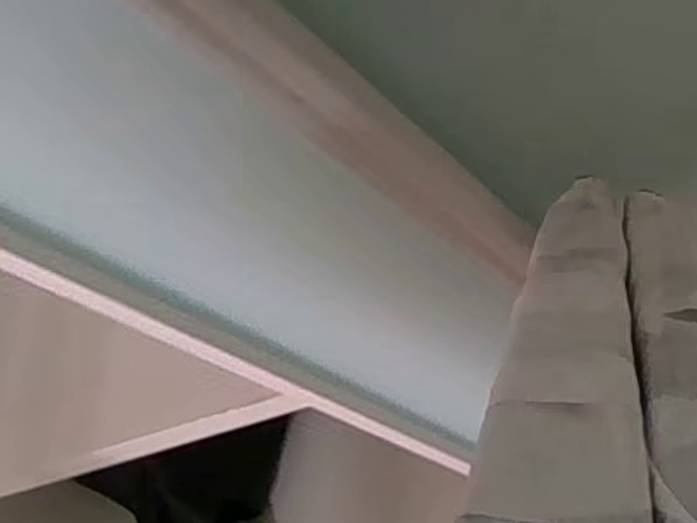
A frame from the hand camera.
I'm wondering how far the black pouch at column 204, row 487 is from the point at column 25, row 312. A rough figure will do.

46 cm.

What depth would a depth sensor at the camera report for the black pouch at column 204, row 487? A rough figure will do.

101 cm.

ok so the point at column 158, row 314 and the point at column 25, row 312, which one is further away from the camera in this shot

The point at column 25, row 312.

Taking 11 cm as the threshold, is the point at column 229, row 238 beyond it from the camera? (yes/no)

Yes.

How far is the point at column 230, row 501 from where the picture was taken? A rough figure will do.

101 cm.

The point at column 110, row 366 closer than the point at column 274, row 337? (yes/no)

No.

Depth estimate for the point at column 277, row 490, please. A rough figure will do.

106 cm.

Based on this photo, what's the distance between the point at column 158, row 314 and the point at column 230, row 501? A rough figure will do.

80 cm.

